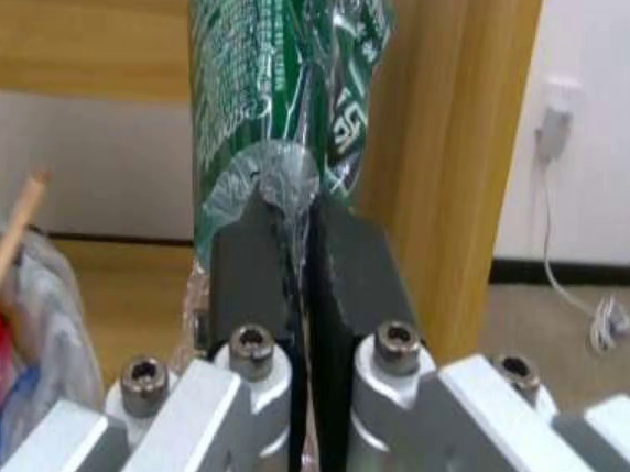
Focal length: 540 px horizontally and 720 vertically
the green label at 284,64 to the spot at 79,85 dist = 537 millimeters
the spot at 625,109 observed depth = 1285 millimeters
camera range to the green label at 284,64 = 137 millimeters
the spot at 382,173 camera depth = 648 millimeters
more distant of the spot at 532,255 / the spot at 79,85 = The spot at 532,255
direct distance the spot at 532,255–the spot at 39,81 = 1170 millimeters
